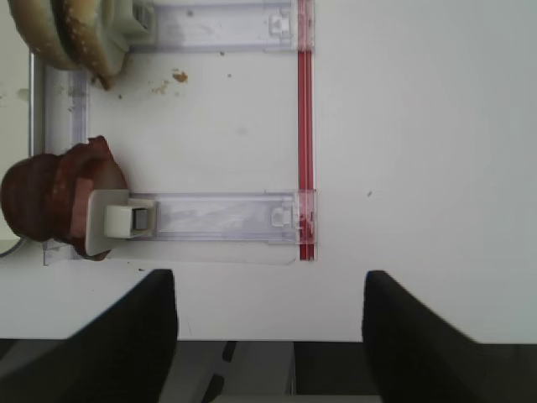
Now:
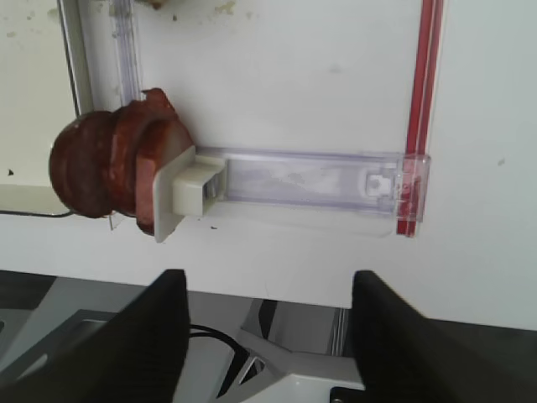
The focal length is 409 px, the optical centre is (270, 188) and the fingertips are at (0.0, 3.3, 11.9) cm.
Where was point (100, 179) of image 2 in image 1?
[43, 204]
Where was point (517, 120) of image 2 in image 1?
[375, 161]
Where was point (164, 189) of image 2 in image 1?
[97, 212]
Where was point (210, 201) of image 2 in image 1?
[138, 234]
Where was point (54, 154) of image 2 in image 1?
[7, 177]
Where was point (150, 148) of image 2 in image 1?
[89, 173]
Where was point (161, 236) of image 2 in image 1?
[91, 249]
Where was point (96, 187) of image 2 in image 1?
[38, 212]
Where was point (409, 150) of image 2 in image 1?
[301, 187]
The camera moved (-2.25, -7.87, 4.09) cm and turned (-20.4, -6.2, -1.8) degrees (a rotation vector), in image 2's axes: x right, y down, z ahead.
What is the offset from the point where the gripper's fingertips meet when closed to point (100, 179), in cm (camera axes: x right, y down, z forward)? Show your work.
In image 1: (43, 204)
Lens distortion: small
Without the rotation = (43, 204) rotated by (20.4, 6.2, 1.8) degrees = (90, 50)
Disparity in y = 50 - 179 = -129 px
Pixels from centre = 50 - 188 = -138 px
Depth = (focal length × move down - pixels from centre × move ahead) / disparity = (409 × (-7.87) - (-138) × 4.09) / (-129) = (-3218.83 - (-564.42)) / (-129) = -2654.41 / (-129) = 20.6 cm
Right of the camera = (x - centre x) × depth / focal length = (100 - 270) × 20.6 / 409 = -8.6 cm
Down from the camera = (y - centre y) × depth / focal length = (179 - 188) × 20.6 / 409 = -0.5 cm
From the fingertips = (right, down, depth) - fingertips = (-8.6, -0.5, 20.6) - (0.0, 3.3, 11.9) = (-8.6, -3.8, 8.7) cm
Between the fingers? no
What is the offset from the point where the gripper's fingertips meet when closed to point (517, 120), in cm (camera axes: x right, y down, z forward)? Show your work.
In image 1: (375, 161)
Lens distortion: small
Without the rotation = (375, 161) rotated by (20.4, 6.2, 1.8) degrees = (440, 5)
Disparity in y = 5 - 120 = -115 px
Pixels from centre = 5 - 188 = -183 px
Depth = (focal length × move down - pixels from centre × move ahead) / disparity = (409 × (-7.87) - (-183) × 4.09) / (-115) = (-3218.83 - (-748.47)) / (-115) = -2470.36 / (-115) = 21.5 cm
Right of the camera ≈ 12.8 cm
Down from the camera ≈ -3.5 cm
From the fingertips = (right, down, depth) - fingertips = (12.8, -3.5, 21.5) - (0.0, 3.3, 11.9) = (12.8, -6.8, 9.6) cm
Between the fingers? no
